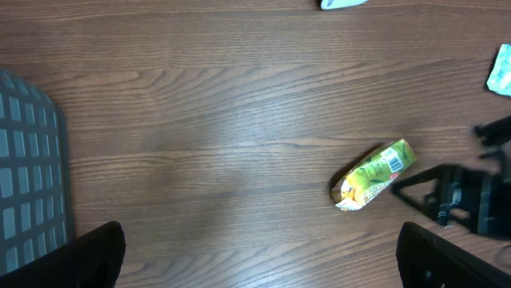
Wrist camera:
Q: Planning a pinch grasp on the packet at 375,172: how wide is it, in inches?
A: Maybe 2.0 in.
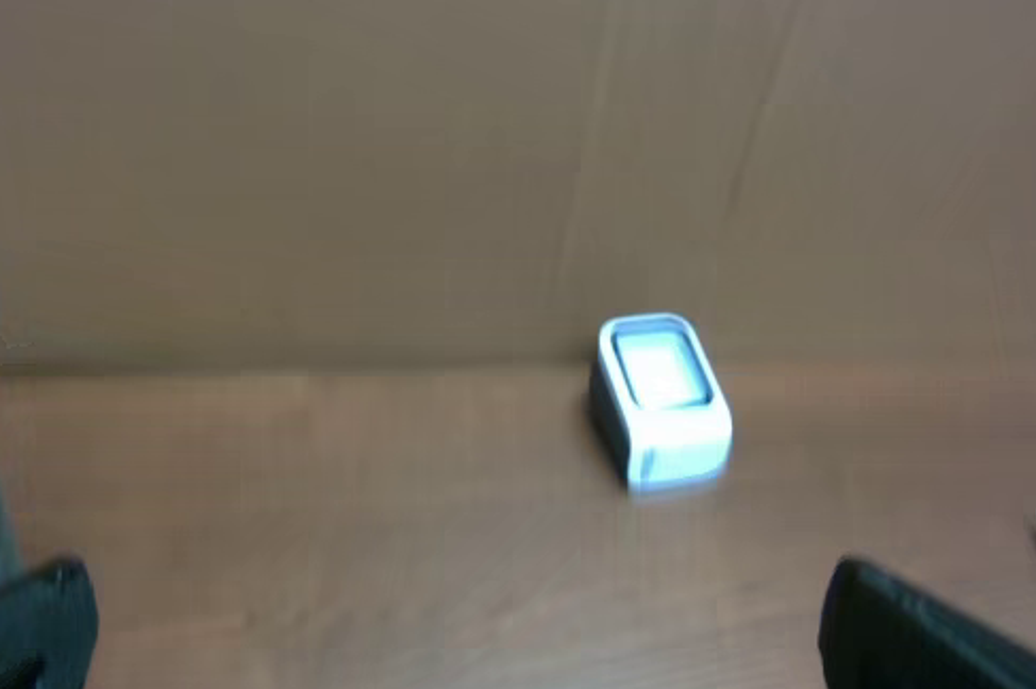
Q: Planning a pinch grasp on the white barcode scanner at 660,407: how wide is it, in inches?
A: Maybe 4.1 in.
